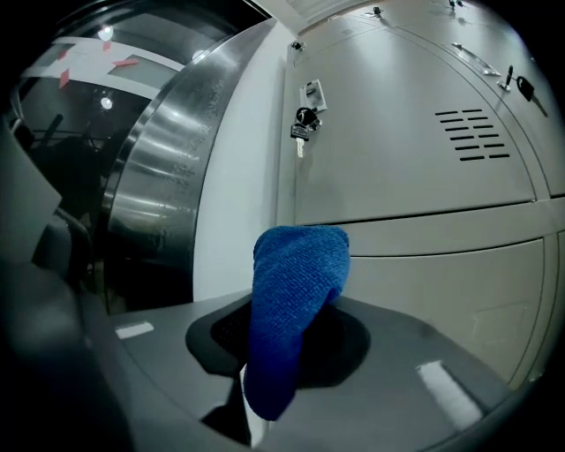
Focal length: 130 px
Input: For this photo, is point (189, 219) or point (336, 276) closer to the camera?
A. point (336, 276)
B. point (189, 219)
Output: A
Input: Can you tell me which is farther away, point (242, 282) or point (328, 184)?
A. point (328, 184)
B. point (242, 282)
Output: B
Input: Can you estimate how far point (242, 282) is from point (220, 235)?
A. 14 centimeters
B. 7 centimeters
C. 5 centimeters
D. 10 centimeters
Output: B
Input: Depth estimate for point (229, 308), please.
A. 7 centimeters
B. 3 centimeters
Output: A
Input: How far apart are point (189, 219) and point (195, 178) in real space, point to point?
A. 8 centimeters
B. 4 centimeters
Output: B
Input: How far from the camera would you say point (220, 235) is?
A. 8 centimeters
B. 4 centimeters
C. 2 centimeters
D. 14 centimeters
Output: D
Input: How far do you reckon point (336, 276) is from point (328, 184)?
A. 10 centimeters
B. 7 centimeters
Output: A
